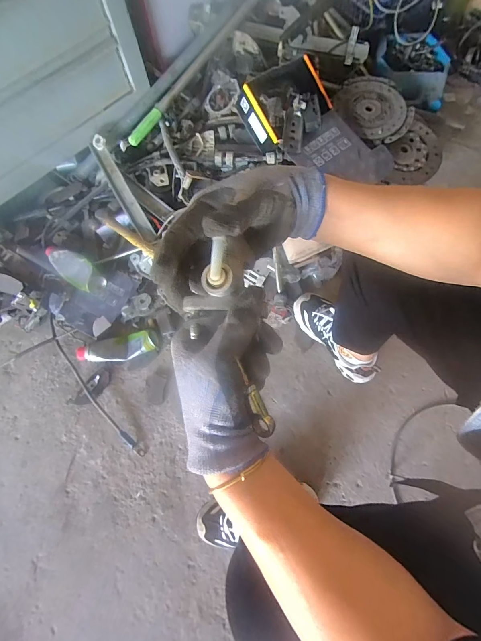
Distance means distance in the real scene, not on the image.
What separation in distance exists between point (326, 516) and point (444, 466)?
2.199 feet

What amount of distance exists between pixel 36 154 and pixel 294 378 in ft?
3.076

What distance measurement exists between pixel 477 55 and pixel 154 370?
5.031 feet

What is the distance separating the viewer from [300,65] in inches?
33.08

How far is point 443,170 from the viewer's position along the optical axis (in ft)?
3.203

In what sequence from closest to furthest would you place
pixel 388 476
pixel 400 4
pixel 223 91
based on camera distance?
1. pixel 388 476
2. pixel 223 91
3. pixel 400 4

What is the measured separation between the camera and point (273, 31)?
0.955 meters

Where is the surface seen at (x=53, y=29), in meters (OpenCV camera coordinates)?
(-0.415, -0.646, 0.689)

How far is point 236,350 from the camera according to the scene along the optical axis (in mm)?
220

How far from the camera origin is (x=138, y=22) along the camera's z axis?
33.19 inches

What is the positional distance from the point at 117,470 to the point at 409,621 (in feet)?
2.294

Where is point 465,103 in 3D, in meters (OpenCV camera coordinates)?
(0.762, -0.735, 1.052)

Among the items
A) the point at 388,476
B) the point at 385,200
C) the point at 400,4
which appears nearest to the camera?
the point at 385,200

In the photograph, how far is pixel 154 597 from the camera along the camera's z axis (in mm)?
662

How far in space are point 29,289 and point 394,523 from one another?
939 millimetres

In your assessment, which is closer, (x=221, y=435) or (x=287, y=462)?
(x=221, y=435)

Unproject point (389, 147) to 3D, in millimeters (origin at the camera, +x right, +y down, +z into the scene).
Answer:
(420, -489, 874)

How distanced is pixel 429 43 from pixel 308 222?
1261mm

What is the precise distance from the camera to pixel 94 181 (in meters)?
0.965

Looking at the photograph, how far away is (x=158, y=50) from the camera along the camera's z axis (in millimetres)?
964

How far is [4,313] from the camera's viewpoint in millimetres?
871

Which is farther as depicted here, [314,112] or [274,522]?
[314,112]

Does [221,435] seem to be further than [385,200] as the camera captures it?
No
